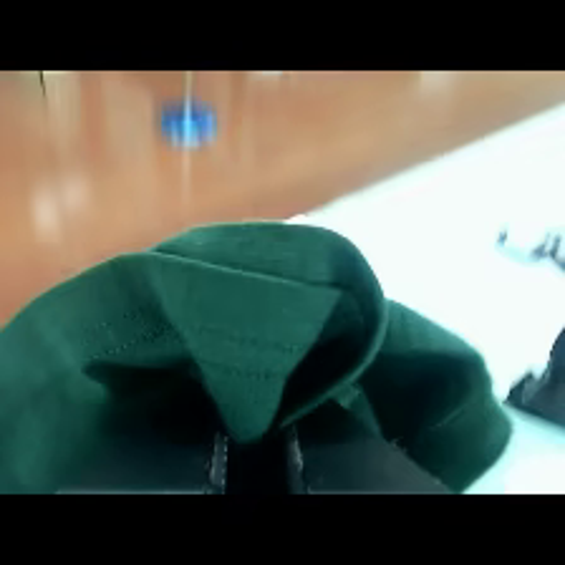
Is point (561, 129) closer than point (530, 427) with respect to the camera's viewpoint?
No

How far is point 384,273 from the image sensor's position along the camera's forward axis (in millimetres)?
817

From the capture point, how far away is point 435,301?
794 mm

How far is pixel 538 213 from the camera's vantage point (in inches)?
37.53

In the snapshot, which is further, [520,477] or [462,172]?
[462,172]

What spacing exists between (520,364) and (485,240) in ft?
0.709

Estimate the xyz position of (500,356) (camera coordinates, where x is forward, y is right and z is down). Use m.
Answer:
(0.745, 0.292, 0.080)

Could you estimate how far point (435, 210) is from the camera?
0.915 m

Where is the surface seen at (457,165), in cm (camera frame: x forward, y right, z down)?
(100.5, 32.3, -21.1)

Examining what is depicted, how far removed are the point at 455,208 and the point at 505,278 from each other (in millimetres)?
151

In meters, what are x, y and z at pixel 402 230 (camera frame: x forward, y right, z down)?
(0.876, 0.201, -0.089)

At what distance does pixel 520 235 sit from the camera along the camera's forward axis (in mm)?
910

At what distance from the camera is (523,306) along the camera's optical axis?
0.803 meters

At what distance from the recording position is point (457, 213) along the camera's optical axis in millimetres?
921

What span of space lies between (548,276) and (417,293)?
0.202 metres

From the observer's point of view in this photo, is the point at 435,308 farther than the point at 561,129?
No

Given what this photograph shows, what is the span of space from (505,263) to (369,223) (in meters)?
0.198

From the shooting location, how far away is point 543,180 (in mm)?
1012

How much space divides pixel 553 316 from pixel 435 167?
320mm

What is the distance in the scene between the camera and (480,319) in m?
0.783

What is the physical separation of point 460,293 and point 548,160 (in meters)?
0.411
